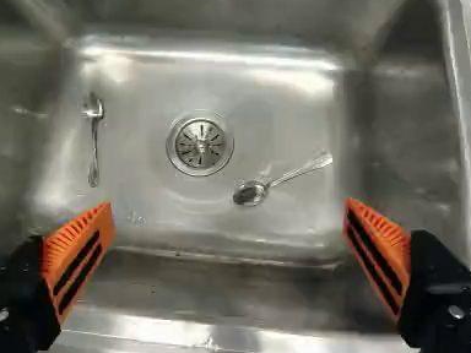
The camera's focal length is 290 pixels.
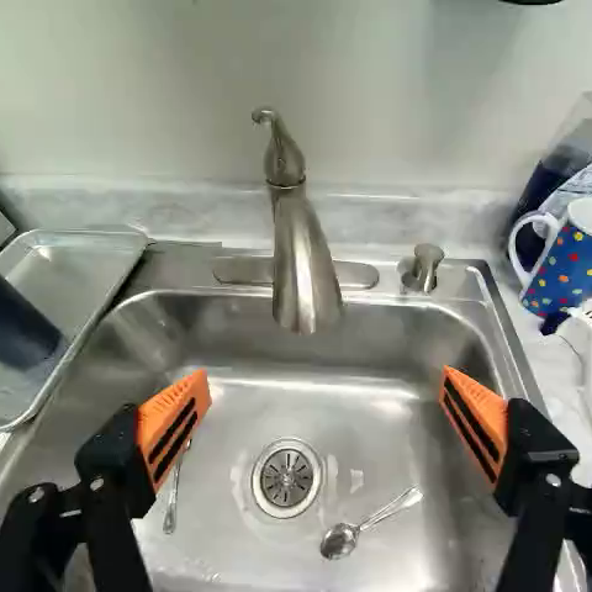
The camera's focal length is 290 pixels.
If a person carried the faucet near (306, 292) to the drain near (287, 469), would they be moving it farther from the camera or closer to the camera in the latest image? farther
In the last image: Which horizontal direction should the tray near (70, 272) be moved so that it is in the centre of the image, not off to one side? right
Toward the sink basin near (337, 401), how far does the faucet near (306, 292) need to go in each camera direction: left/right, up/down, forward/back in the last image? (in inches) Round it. right: 2, down: 7, forward: 10
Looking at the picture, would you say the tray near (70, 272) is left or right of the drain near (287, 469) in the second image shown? left
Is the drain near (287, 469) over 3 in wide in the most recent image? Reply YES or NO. YES
